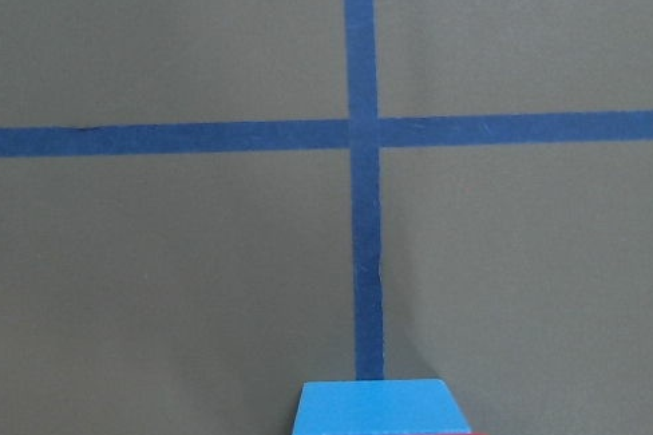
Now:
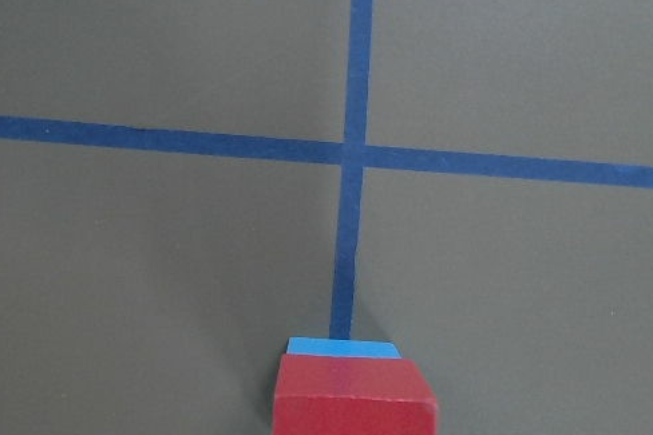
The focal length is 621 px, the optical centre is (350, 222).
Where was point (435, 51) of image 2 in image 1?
out of view
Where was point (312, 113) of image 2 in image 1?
[303, 83]
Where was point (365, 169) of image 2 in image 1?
[382, 150]
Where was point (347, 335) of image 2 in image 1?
[379, 373]
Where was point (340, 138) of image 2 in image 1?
[344, 112]
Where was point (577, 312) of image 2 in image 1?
out of view
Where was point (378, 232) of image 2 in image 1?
[407, 232]
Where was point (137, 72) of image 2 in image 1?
[69, 55]
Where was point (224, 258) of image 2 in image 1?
[207, 288]
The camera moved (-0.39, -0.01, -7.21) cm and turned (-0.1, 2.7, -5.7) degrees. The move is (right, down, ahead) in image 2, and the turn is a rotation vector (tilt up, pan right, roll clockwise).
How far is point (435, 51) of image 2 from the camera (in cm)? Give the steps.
Same point in image 1: out of view, so can't triangulate
Depth ≈ 28.4 cm
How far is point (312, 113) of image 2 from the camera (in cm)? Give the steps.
Same point in image 1: (303, 83)
Lens distortion: small
Corrected for the turn = (303, 83) rotated by (0.1, -2.7, 5.7) degrees = (288, 76)
Disparity in y = 76 − 113 = -37 px
Pixels from centre = 76 − 222 = -146 px
Depth = (focal length × move down − pixels from centre × move ahead) / disparity = (621 × (-0.01) − (-146) × (-7.21)) / (-37) = (-6.21 − 1052.66) / (-37) = -1058.87 / (-37) = 28.6 cm
